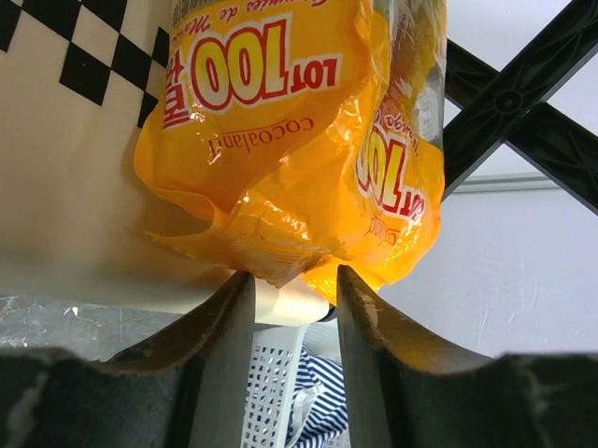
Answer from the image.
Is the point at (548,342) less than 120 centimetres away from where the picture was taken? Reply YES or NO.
YES

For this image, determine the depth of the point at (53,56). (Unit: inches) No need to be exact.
Somewhere near 4 inches.

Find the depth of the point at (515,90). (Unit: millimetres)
About 206 millimetres from the camera.

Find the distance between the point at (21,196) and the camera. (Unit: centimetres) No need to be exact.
About 9 centimetres from the camera.

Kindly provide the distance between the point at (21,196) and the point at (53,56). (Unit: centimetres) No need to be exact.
They're about 4 centimetres apart.

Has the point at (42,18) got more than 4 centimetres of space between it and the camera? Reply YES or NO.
YES

